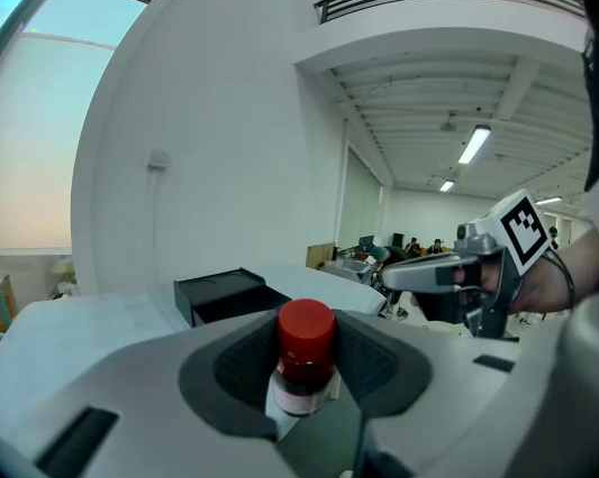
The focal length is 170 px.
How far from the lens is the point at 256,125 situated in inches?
37.41

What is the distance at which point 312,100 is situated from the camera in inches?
51.84

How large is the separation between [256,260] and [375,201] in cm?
407.5

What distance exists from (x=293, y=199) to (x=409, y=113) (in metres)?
2.04

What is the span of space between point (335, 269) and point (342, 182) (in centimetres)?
109.3

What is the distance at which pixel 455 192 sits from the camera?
378.3 cm

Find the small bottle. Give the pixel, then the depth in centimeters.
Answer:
(306, 357), 9.7 centimeters

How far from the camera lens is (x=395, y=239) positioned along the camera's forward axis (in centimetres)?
478.3

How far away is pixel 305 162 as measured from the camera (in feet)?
4.63

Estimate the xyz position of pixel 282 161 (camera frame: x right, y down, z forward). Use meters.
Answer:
(-0.130, -0.587, 1.197)

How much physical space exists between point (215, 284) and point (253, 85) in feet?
3.87

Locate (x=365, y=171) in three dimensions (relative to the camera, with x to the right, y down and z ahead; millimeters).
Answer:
(1403, -1437, 3276)

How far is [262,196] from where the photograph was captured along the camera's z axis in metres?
1.12

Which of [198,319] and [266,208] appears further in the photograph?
[266,208]

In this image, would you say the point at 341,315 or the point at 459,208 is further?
the point at 459,208

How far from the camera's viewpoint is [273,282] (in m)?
0.70

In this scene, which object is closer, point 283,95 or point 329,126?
point 283,95

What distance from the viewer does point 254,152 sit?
3.243 feet
